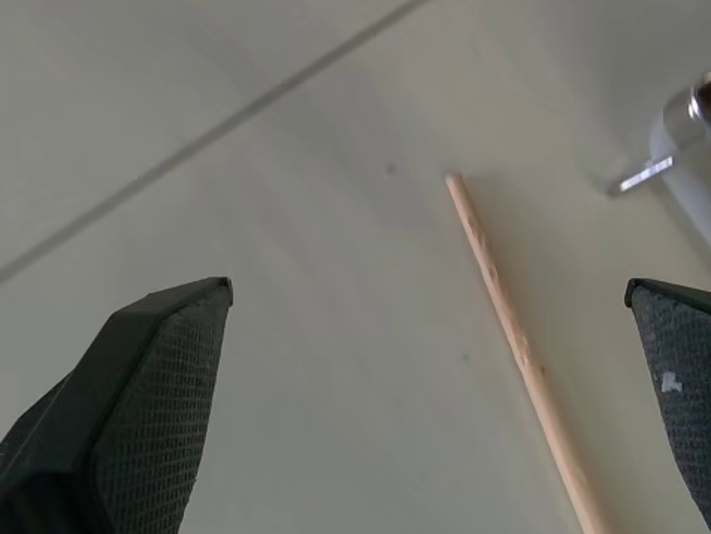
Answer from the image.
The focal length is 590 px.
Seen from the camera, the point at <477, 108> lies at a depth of 15.9cm.
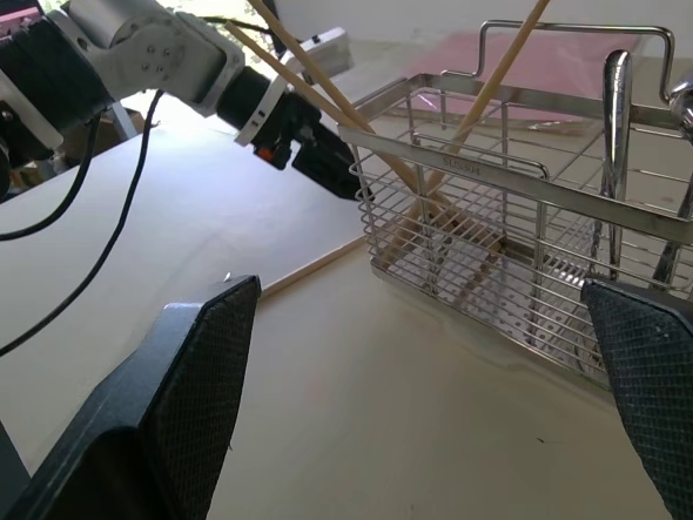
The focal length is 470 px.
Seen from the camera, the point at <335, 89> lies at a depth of 28.6cm.
